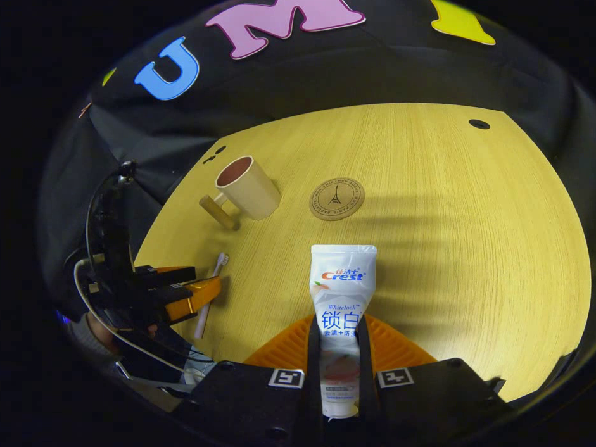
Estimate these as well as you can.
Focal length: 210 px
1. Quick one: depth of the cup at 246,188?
309 millimetres.
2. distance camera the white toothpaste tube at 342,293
121 millimetres.
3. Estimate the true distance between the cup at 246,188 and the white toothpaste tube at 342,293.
244 millimetres.
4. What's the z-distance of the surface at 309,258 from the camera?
273 millimetres.
